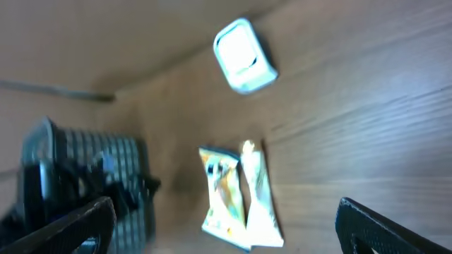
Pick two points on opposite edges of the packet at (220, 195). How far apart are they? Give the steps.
True span ≈ 20.0 cm
Edge pixels: (214, 148), (226, 240)
Span in the image = √((226 − 214)² + (240 − 148)²) = 93 px
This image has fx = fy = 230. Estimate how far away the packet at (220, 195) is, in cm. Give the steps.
Depth = focal length × true span ÷ span in the image = 230 × 20.0 ÷ 93 = 49.5 cm
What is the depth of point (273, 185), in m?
0.473
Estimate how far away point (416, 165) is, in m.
0.334
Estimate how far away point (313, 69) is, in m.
0.434
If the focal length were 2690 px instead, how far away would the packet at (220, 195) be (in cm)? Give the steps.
Depth = focal length × true span ÷ span in the image = 2690 × 20.0 ÷ 93 = 578.5 cm
